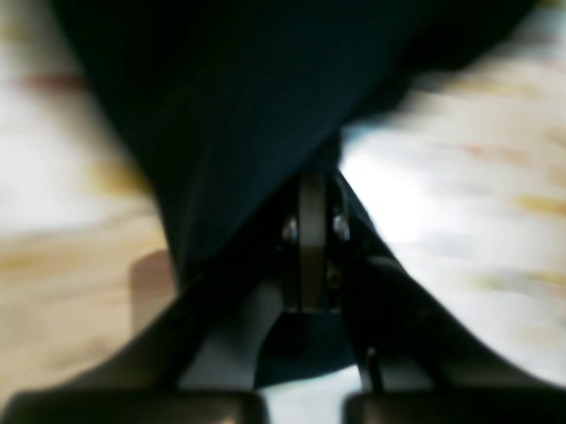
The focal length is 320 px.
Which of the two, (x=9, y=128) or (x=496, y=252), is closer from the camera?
(x=9, y=128)

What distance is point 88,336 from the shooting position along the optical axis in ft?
0.361

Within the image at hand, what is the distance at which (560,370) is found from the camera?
0.473 feet

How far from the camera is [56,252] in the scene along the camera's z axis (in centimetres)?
10.7

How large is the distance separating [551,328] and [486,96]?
114 mm

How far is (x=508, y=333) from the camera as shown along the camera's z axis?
139mm

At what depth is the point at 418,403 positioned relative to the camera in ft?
0.122

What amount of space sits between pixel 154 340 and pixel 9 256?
0.075 m

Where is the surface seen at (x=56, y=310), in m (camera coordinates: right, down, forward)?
(-0.072, 0.032, 0.108)

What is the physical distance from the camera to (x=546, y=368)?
143 millimetres

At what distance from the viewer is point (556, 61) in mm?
134

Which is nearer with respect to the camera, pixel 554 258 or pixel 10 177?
pixel 10 177

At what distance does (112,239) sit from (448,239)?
130mm

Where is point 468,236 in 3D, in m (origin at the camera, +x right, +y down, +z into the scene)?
(0.081, 0.011, 0.134)

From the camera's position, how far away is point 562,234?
0.140 metres

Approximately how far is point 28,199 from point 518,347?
0.669 feet

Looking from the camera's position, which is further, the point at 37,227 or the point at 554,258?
the point at 554,258

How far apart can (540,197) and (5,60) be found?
208 mm

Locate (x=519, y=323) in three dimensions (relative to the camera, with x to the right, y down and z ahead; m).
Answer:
(0.111, 0.052, 0.140)

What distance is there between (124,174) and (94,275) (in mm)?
35

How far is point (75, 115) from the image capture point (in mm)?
105
